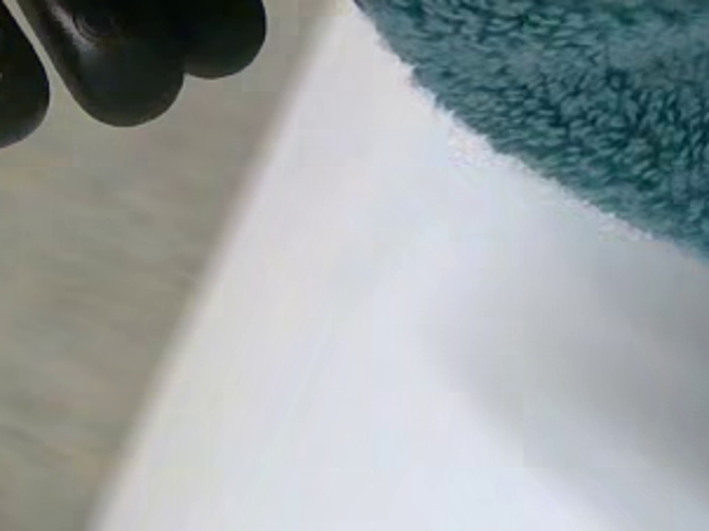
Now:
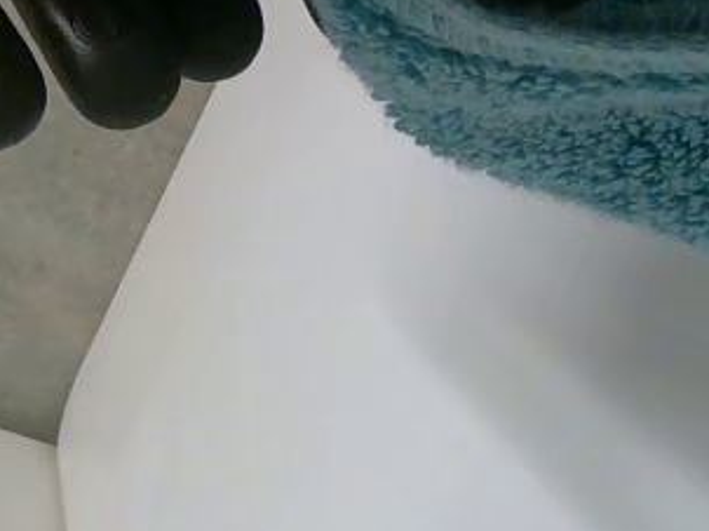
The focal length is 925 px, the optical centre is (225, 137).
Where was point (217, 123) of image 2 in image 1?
[231, 261]
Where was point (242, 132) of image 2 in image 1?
[257, 275]
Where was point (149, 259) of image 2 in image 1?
[166, 398]
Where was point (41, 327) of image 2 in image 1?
[59, 467]
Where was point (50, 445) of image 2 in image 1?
out of view
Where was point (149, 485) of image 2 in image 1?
out of view
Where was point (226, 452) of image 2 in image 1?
out of view
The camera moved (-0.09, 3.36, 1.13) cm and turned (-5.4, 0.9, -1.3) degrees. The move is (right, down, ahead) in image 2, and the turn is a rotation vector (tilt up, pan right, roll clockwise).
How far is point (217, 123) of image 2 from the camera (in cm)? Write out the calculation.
Match in image 1: (231, 261)
Lens distortion: small
Without the rotation = (231, 261) rotated by (5.4, -0.9, 1.3) degrees = (215, 173)
Disparity in y = 173 − 123 = 50 px
Pixels from centre = 173 − 137 = 36 px
Depth = (focal length × move down − pixels from centre × move ahead) ÷ disparity = (925 × 3.36 − 36 × 1.13) ÷ 50 = (3108 − 40.68) ÷ 50 = 3067.32 ÷ 50 = 61.3 cm
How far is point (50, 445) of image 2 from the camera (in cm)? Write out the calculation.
Match in image 1: out of view, so can't triangulate
Estimated depth ≈ 67.0 cm
